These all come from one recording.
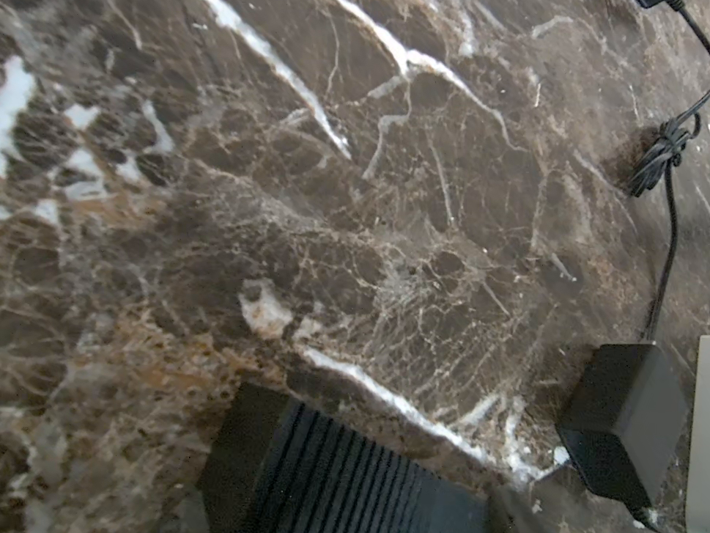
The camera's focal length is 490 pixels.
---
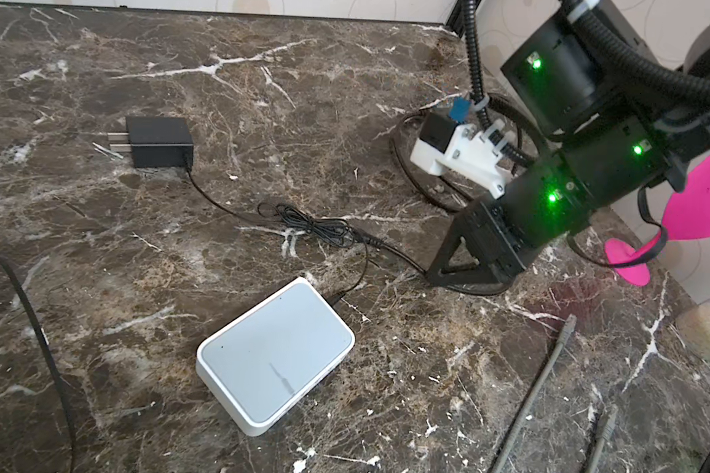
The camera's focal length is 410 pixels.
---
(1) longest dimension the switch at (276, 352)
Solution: Probably 106 millimeters.
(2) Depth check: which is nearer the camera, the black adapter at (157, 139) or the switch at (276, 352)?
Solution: The switch.
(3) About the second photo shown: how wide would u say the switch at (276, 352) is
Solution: 71 millimeters or so.
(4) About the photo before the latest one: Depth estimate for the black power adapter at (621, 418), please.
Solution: Roughly 182 millimeters.
